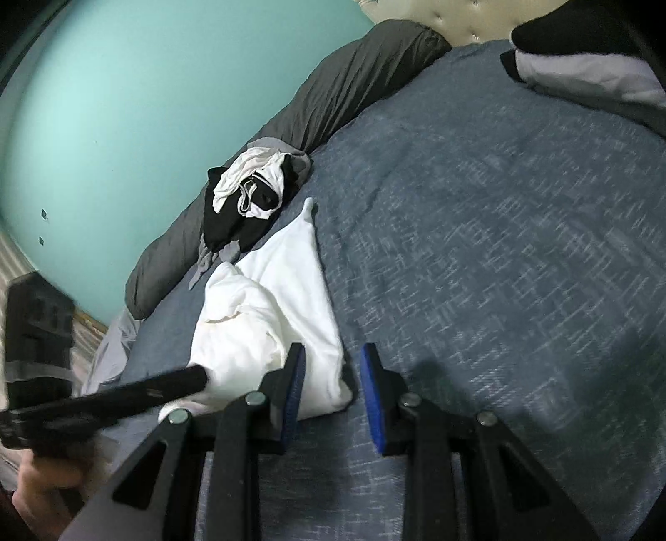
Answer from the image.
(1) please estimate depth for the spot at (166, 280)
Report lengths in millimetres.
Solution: Roughly 964 millimetres from the viewpoint.
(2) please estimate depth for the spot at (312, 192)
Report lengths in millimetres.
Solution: Roughly 482 millimetres from the viewpoint.
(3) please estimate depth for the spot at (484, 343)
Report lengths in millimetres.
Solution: Roughly 131 millimetres from the viewpoint.
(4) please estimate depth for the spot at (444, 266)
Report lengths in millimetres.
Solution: Roughly 181 millimetres from the viewpoint.
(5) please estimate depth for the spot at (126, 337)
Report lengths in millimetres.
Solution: Roughly 1134 millimetres from the viewpoint.
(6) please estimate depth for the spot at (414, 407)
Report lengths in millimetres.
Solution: Roughly 75 millimetres from the viewpoint.
